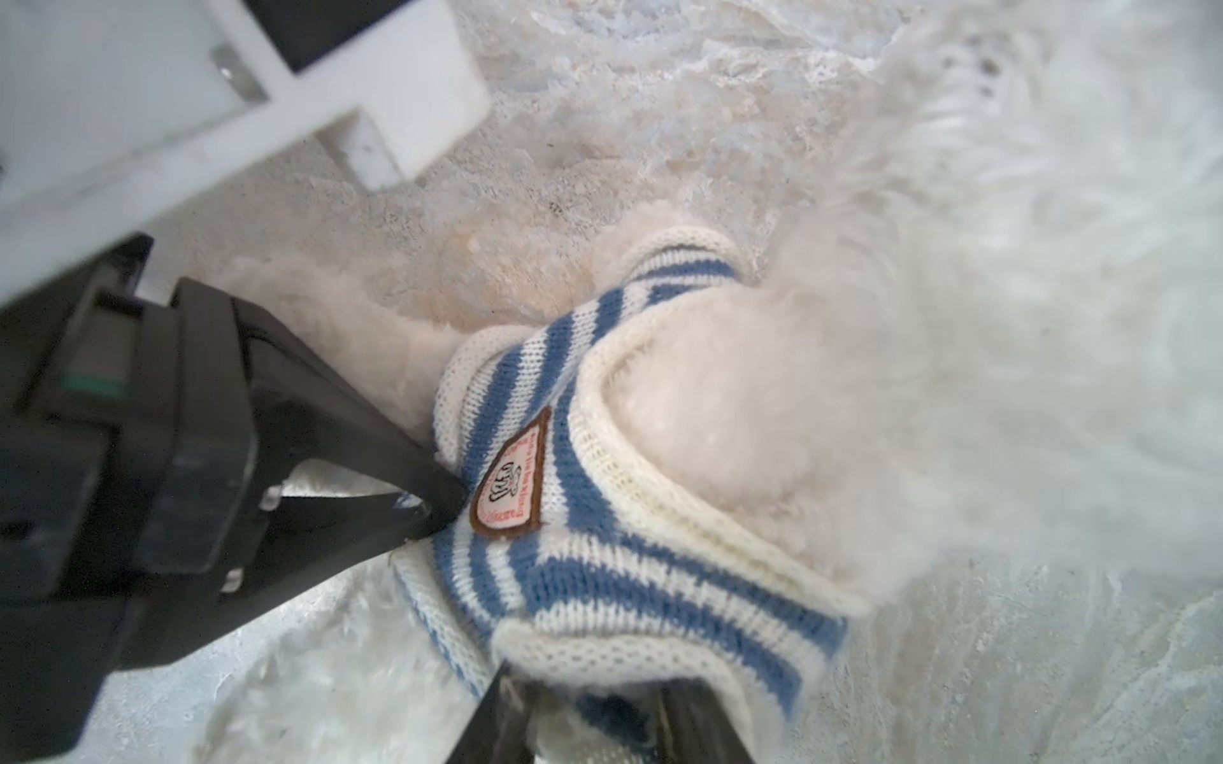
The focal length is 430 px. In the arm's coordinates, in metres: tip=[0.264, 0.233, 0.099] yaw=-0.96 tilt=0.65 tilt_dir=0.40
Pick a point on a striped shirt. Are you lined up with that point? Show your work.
Striped shirt: pixel (596, 562)
Going straight down, the gripper lands at: (584, 657)
Gap right in the picture: about 0.000 m
Gap up in the picture: about 0.022 m
Picture right, in the arm's axes = (cos(yaw), sin(yaw)) = (cos(-0.96), sin(-0.96)) = (0.574, -0.819)
Picture up, in the arm's axes = (-sin(yaw), cos(yaw)) = (0.819, 0.574)
Move = gap right * picture right + gap up * picture up = 0.000 * (0.574, -0.819) + 0.022 * (0.819, 0.574) = (0.018, 0.013) m
New position = tip + move = (0.264, 0.233) + (0.018, 0.013) = (0.282, 0.246) m
Distance to move = sqrt(0.018^2 + 0.013^2) = 0.022 m
Lined up (within 0.02 m)? 0.022 >= 0.02, so no
